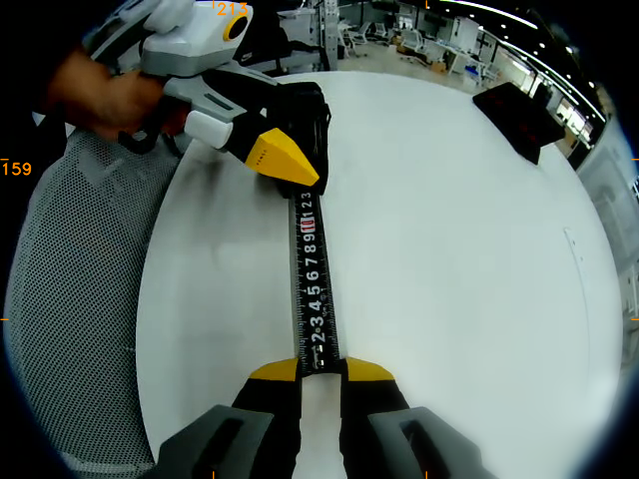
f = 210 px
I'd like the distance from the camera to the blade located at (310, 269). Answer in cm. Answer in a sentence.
The range from the camera to the blade located at (310, 269) is 12.9 centimeters.
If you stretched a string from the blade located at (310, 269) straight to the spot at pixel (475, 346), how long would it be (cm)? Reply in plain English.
Straight-line distance, the blade located at (310, 269) to the spot at pixel (475, 346): 14.4 centimeters.
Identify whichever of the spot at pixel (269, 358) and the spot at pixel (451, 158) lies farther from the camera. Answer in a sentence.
Checking the spot at pixel (269, 358) against the spot at pixel (451, 158), the farther from the camera turns out to be the spot at pixel (451, 158).
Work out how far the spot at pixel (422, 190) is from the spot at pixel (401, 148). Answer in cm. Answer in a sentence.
In the real scene, the spot at pixel (422, 190) and the spot at pixel (401, 148) are separated by 6.7 centimeters, point to point.
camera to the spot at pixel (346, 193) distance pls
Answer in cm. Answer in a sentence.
The estimated depth of the spot at pixel (346, 193) from the camera is 18.8 centimeters.
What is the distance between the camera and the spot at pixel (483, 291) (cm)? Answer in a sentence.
Looking through the camera, the spot at pixel (483, 291) is about 14.2 centimeters away.
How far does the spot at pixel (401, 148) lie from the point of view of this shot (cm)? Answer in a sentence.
The camera is separated from the spot at pixel (401, 148) by 21.6 centimeters.
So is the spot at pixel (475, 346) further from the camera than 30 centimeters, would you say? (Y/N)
N.
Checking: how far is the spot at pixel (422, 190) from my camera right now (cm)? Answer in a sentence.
Along the camera's viewing axis, the spot at pixel (422, 190) is 18.8 centimeters out.
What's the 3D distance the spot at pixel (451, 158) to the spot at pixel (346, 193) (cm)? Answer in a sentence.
A straight line from the spot at pixel (451, 158) to the spot at pixel (346, 193) would be 15.6 centimeters long.
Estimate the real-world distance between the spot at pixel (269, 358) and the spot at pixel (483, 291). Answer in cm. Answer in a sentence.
In the real scene, the spot at pixel (269, 358) and the spot at pixel (483, 291) are separated by 18.1 centimeters, point to point.
